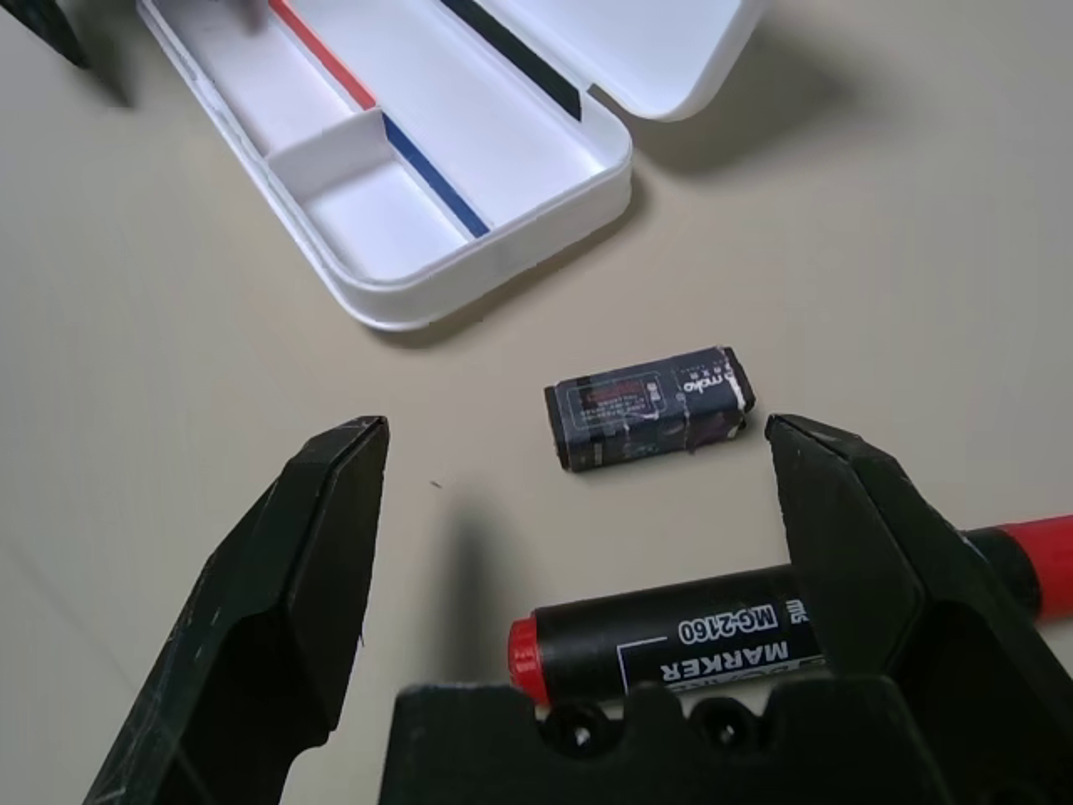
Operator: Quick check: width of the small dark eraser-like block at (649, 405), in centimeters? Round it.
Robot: 2 cm
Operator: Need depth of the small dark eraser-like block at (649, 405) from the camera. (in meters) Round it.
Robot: 0.14 m
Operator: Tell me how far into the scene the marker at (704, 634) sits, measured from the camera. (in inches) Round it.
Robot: 4 in
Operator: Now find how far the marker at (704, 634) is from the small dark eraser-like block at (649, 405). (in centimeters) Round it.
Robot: 5 cm
